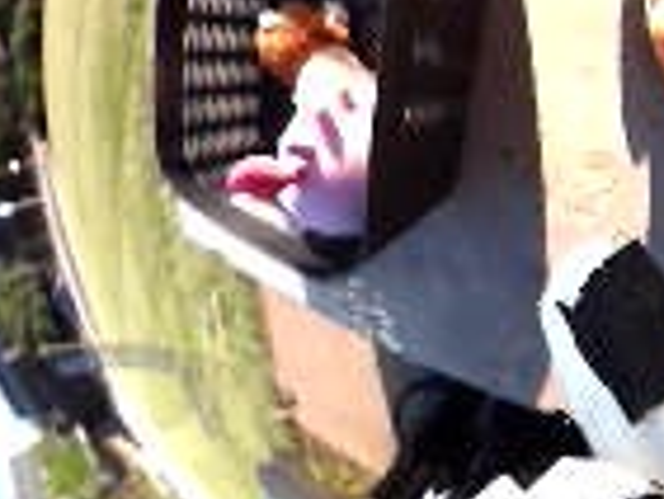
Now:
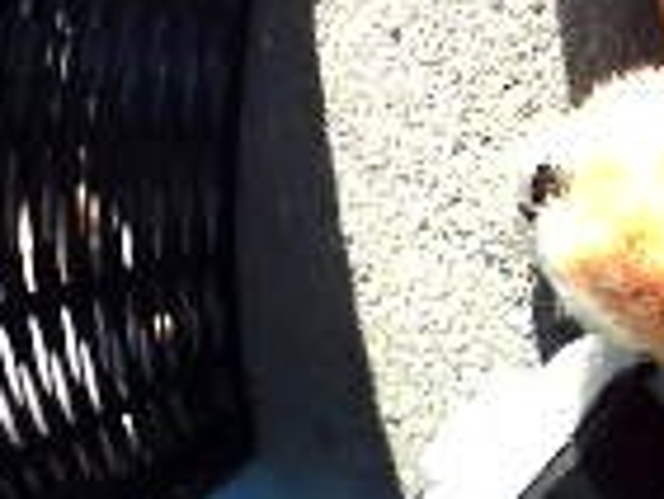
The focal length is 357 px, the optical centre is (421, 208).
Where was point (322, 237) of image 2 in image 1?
[523, 70]
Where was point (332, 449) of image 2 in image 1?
[508, 165]
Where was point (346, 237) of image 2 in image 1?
[533, 69]
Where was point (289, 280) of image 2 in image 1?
[503, 87]
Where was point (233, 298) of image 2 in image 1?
[468, 99]
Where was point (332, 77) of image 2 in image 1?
[531, 16]
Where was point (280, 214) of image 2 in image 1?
[502, 62]
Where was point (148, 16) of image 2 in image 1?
out of view
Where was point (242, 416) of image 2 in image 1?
[457, 161]
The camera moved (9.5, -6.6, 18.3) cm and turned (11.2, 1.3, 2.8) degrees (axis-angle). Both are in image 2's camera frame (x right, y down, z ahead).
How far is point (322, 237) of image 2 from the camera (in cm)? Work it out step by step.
Match in image 1: (523, 70)
Lens distortion: too large to triangulate
Depth by eye: about 9.4 cm
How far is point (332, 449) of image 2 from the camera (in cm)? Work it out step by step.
Match in image 1: (508, 165)
Lens distortion: too large to triangulate
Depth by eye: about 10.7 cm
